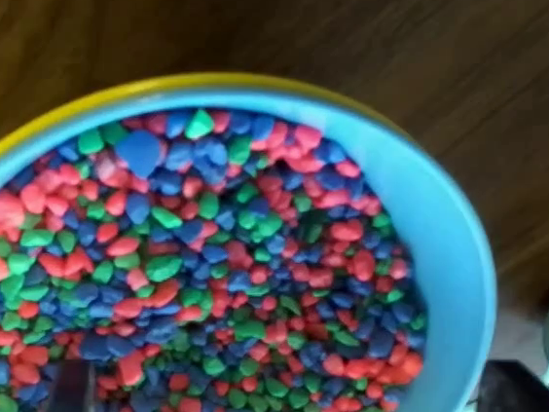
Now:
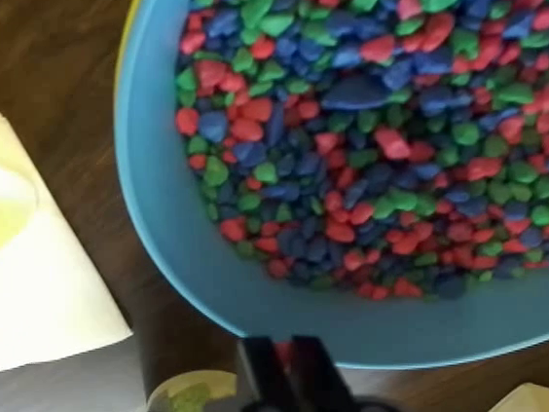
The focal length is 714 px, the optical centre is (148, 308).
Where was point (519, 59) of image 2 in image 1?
[249, 303]
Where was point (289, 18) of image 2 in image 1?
[44, 289]
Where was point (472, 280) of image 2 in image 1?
out of view
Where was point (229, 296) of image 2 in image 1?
out of view
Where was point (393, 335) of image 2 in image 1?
out of view
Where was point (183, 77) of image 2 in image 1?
out of view
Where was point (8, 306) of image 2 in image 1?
out of view
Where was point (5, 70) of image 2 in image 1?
out of view
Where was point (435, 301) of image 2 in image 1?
out of view
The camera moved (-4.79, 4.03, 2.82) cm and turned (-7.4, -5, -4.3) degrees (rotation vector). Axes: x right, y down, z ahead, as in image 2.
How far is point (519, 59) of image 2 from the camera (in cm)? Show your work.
In image 1: (249, 303)
Lens distortion: small
Corrected for the turn = (249, 303) rotated by (7.4, 5, 4.3) degrees = (318, 220)
Disparity in x = 318 - 519 = -201 px
Pixels from centre = 318 - 148 = 170 px
Depth = (focal length × move right - pixels from centre × move ahead) / disparity = (714 × (-4.79) - 170 × 2.82) / (-201) = (-3420.06 - 479.4) / (-201) = -3899.46 / (-201) = 19.4 cm
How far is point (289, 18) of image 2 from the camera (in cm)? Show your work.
In image 1: (44, 289)
Lens distortion: small
Corrected for the turn = (44, 289) rotated by (7.4, 5, 4.3) degrees = (111, 191)
Disparity in x = 111 - 289 = -178 px
Pixels from centre = 111 - 148 = -37 px
Depth = (focal length × move right - pixels from centre × move ahead) / disparity = (714 × (-4.79) - (-37) × 2.82) / (-178) = (-3420.06 - (-104.34)) / (-178) = -3315.72 / (-178) = 18.6 cm
